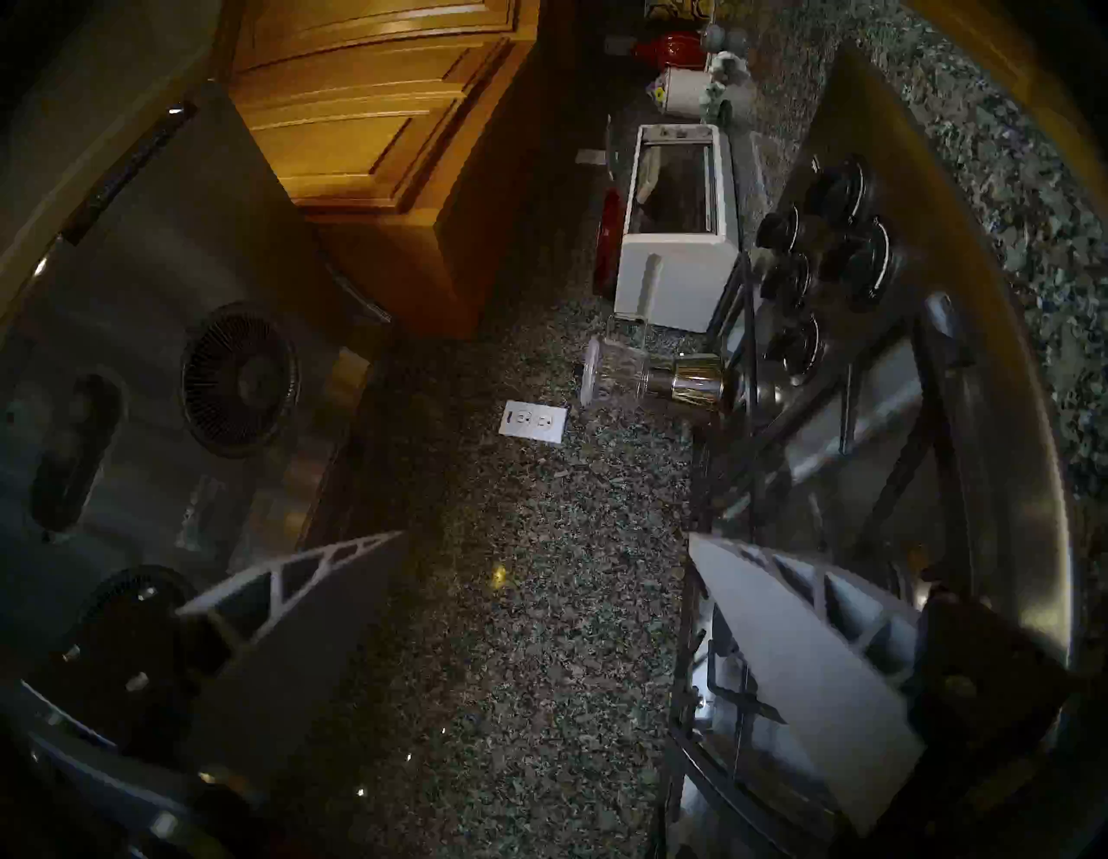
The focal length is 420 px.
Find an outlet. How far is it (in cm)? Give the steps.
Pixel: (525, 418)
Endpoints: (502, 415), (563, 426)
Size in the image = sqrt((563 - 502)^2 + (426 - 415)^2) = 62 px
True size ≈ 11.3 cm
Distance from the camera = focal length * true size / size in the image = 420 * 11.3 / 62 = 76.5 cm
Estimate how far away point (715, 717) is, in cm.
36.9
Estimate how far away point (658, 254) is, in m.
0.662
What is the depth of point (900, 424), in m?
0.195
